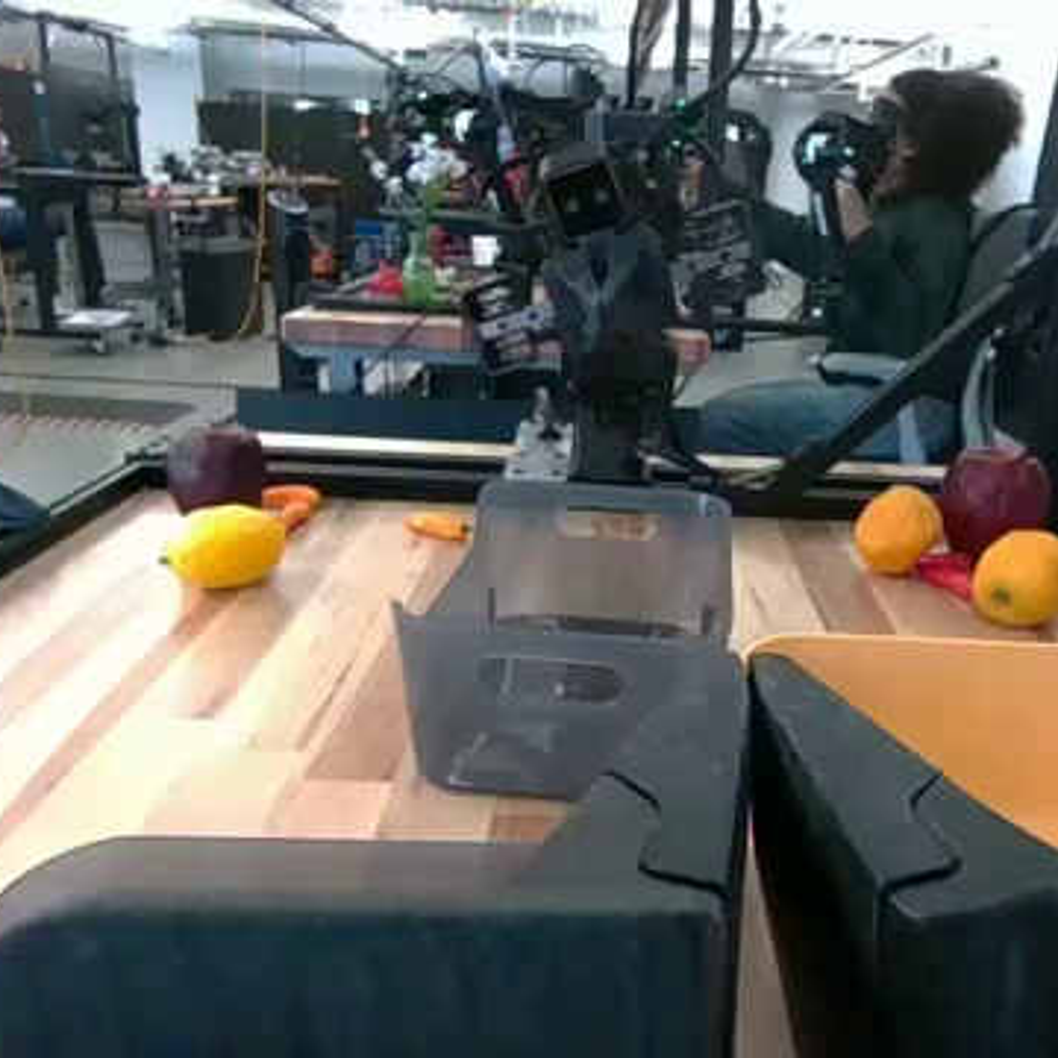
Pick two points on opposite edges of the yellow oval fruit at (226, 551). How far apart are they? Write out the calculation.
True size ≈ 4.8 cm
Edge pixels: (226, 506), (226, 586)
Apparent size = 586 − 506 = 80 px
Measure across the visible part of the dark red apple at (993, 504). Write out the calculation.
True size ≈ 7.4 cm
Edge pixels: (938, 504), (1047, 504)
Apparent size = 1047 − 938 = 109 px
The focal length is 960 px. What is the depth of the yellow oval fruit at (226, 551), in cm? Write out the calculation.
Depth = focal length × true size ÷ apparent size = 960 × 4.8 ÷ 80 = 57.6 cm
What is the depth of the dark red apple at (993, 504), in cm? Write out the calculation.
Depth = focal length × true size ÷ apparent size = 960 × 7.4 ÷ 109 = 65.2 cm
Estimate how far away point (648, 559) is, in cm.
50.2
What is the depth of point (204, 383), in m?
4.641
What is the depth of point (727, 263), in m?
0.591
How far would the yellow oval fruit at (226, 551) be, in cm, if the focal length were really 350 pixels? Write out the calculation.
Depth = focal length × true size ÷ apparent size = 350 × 4.8 ÷ 80 = 21.0 cm
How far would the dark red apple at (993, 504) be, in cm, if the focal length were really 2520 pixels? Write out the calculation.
Depth = focal length × true size ÷ apparent size = 2520 × 7.4 ÷ 109 = 171.1 cm
